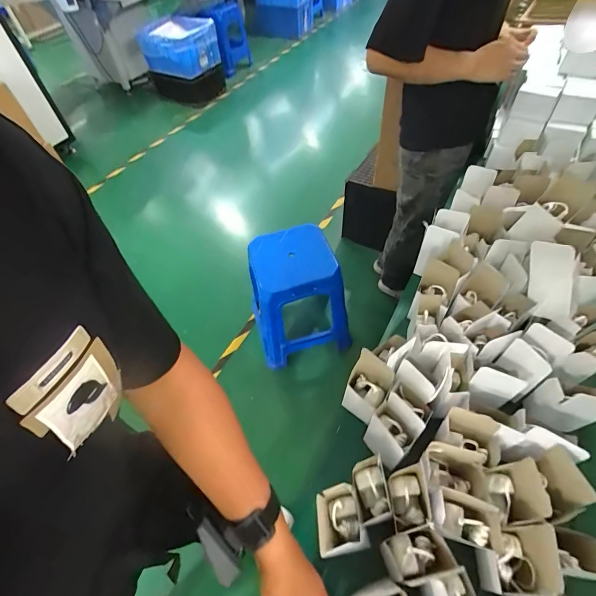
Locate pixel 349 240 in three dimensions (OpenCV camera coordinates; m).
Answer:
(0.302, -0.338, 2.053)

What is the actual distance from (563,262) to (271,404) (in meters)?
1.420

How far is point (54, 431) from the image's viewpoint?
23.8cm

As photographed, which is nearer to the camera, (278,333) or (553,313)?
(553,313)

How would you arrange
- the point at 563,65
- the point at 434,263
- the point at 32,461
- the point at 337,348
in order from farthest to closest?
the point at 337,348
the point at 563,65
the point at 434,263
the point at 32,461

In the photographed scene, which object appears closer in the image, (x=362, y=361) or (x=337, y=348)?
(x=362, y=361)

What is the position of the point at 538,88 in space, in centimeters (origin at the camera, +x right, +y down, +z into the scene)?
(70.3, -61.3, 101.2)

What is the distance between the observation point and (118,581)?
1.378 ft

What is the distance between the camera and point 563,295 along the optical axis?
1.843 feet

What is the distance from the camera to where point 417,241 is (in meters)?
1.297

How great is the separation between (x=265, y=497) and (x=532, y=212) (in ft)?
2.218

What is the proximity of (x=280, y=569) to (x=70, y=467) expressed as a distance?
246mm

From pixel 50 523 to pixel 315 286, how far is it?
984 millimetres

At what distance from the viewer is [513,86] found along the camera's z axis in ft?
3.222

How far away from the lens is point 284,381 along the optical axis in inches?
67.02

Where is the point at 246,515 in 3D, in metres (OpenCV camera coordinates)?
(-0.056, 0.236, 0.376)

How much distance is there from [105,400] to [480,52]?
100.3 cm

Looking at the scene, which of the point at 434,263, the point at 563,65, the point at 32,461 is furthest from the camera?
the point at 563,65

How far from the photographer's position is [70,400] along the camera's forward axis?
243 mm

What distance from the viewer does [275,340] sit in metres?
1.381

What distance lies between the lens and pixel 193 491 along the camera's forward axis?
0.572m

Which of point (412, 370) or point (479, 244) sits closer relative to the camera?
point (412, 370)

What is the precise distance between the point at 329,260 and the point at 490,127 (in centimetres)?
64.7
